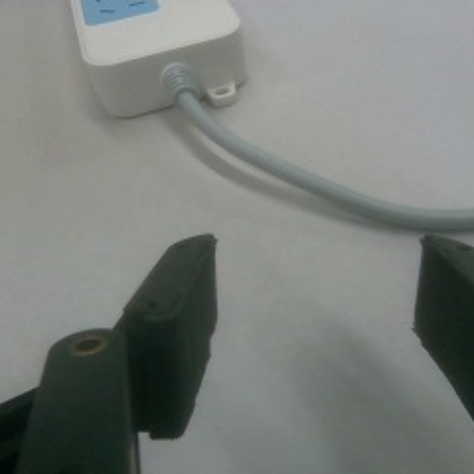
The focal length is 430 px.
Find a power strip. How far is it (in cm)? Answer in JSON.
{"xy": [139, 34], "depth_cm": 18.7}
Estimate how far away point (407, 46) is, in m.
0.22
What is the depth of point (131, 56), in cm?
17.8
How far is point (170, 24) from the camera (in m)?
0.19
